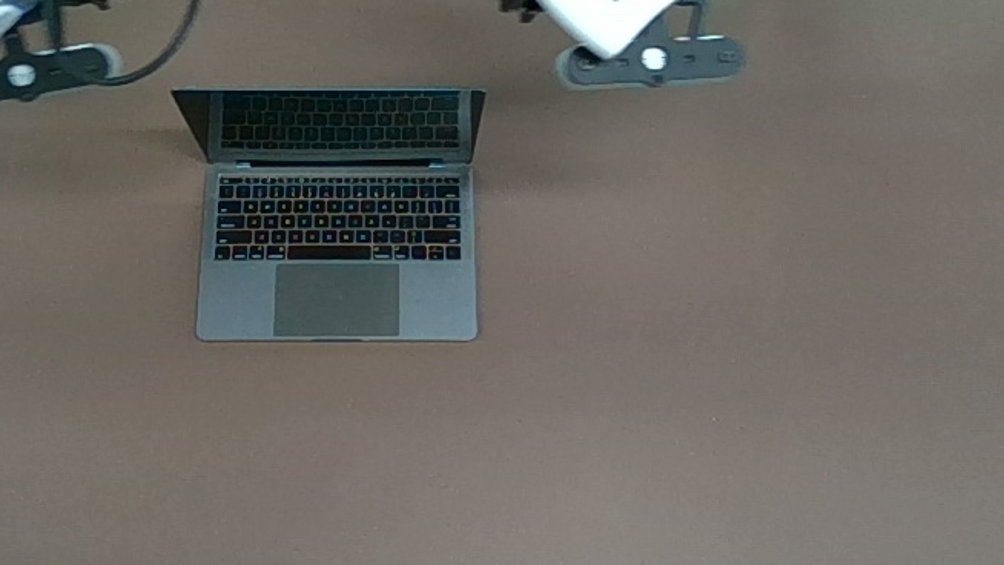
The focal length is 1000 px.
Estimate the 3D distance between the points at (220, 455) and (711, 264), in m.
0.580
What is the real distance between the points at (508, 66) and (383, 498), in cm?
53.4
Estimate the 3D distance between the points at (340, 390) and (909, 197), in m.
0.688
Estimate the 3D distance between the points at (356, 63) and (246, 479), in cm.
51.1
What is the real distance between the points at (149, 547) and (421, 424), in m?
0.306
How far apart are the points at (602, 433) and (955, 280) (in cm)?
44.2
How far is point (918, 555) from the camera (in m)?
1.021
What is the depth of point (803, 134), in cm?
117.2
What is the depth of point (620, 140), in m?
1.171
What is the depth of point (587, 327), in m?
1.100
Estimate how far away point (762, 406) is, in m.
1.068
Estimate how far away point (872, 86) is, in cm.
119.4
